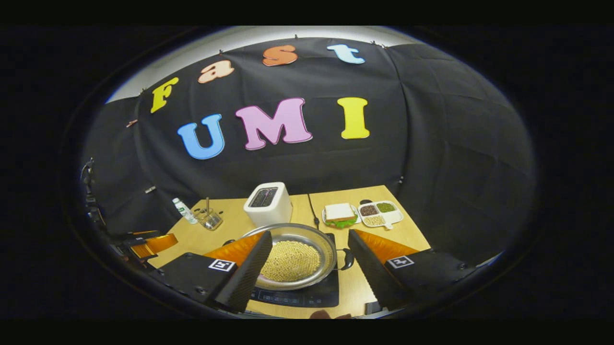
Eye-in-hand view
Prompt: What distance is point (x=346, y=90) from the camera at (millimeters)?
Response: 537 mm

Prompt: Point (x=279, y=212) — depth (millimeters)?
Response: 473 mm

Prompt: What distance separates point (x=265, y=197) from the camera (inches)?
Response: 20.5 in

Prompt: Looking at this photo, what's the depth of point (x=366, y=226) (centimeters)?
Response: 45.7 cm

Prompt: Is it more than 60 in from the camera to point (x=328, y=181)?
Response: no

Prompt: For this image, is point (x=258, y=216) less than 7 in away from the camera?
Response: no

